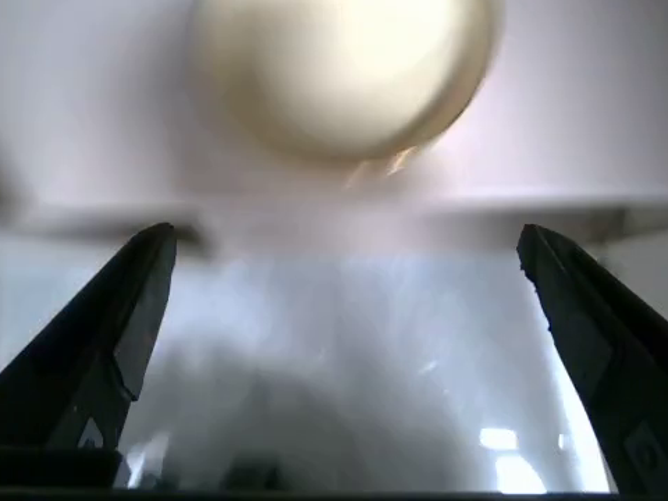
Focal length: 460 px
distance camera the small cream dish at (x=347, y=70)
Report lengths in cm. Roughly 25.0 cm from the viewpoint.
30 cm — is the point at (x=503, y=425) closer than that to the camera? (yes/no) No
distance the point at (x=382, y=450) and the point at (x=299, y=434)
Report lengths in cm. roughly 11.8 cm
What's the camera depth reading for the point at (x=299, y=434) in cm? 65.3 cm from the camera.
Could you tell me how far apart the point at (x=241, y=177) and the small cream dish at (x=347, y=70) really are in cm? It's about 8.3 cm.
